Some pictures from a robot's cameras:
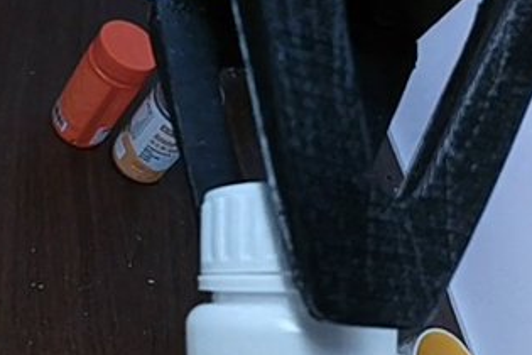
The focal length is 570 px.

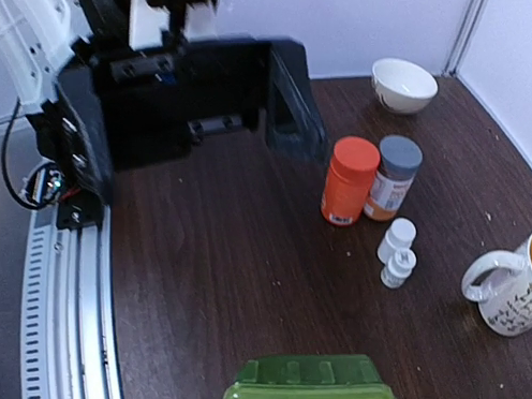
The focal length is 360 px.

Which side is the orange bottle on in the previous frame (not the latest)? Left.
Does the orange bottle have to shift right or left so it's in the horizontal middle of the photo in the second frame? Left.
